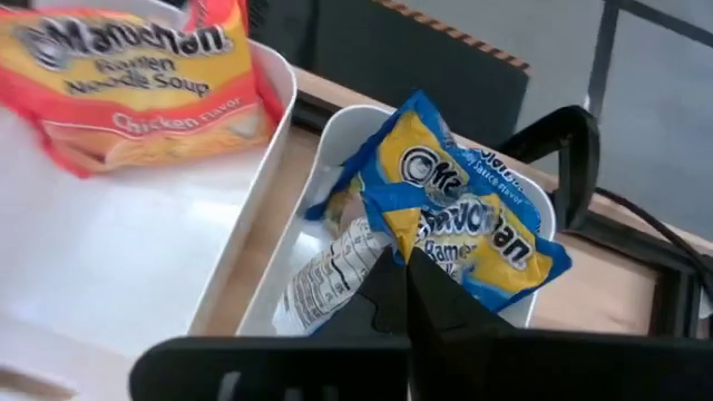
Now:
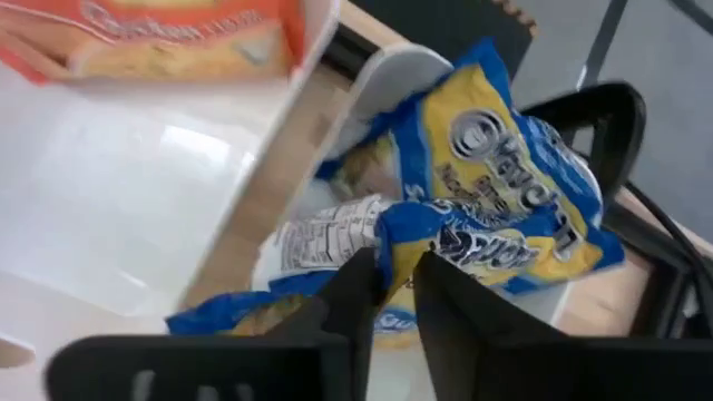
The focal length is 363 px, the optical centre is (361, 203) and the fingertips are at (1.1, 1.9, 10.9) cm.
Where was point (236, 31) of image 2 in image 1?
[225, 116]
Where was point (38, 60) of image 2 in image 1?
[84, 160]
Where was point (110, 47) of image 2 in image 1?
[134, 142]
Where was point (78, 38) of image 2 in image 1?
[111, 140]
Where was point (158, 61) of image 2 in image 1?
[170, 148]
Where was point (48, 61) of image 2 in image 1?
[91, 160]
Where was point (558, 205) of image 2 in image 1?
[503, 219]
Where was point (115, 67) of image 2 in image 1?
[139, 157]
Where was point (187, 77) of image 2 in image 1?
[193, 156]
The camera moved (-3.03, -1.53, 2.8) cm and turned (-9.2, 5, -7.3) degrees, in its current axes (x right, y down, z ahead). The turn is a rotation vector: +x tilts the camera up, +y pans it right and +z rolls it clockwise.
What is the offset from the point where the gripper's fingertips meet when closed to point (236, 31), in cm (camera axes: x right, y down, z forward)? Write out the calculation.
Match in image 1: (225, 116)
Lens distortion: small
Without the rotation = (225, 116) rotated by (9.2, -5, 7.3) degrees = (196, 26)
Parallax in x = 196 - 236 = -40 px
Pixels from centre = 196 - 361 = -165 px
Depth = (focal length * move right - pixels from centre * move ahead) / parallax = (363 * (-3.03) - (-165) * 2.8) / (-40) = (-1099.89 - (-462)) / (-40) = -637.89 / (-40) = 15.9 cm
Right of the camera = (x - centre x) * depth / focal length = (236 - 361) * 15.9 / 363 = -5.5 cm
Down from the camera = (y - centre y) * depth / focal length = (31 - 203) * 15.9 / 363 = -7.5 cm
From the fingertips = (right, down, depth) - fingertips = (-5.5, -7.5, 15.9) - (1.1, 1.9, 10.9) = (-6.6, -9.4, 5.0) cm
Would closing now pinch that exact spot? no
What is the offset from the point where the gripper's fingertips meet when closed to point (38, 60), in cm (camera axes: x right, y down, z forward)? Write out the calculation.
Match in image 1: (84, 160)
Lens distortion: small, but the parallax is too slight for a reliable depth
Estimated depth ≈ 15.5 cm
Right of the camera ≈ -14.0 cm
Down from the camera ≈ -6.2 cm
From the fingertips = (right, down, depth) - fingertips = (-14.0, -6.2, 15.5) - (1.1, 1.9, 10.9) = (-15.1, -8.1, 4.6) cm
Would closing now pinch that exact spot? no
